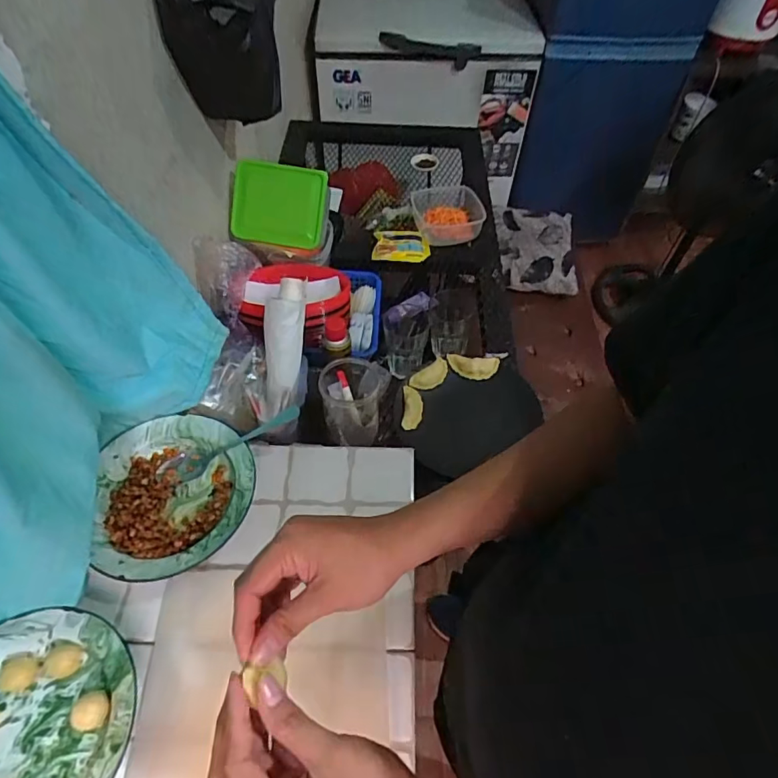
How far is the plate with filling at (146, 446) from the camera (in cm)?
62.1
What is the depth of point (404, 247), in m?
1.157
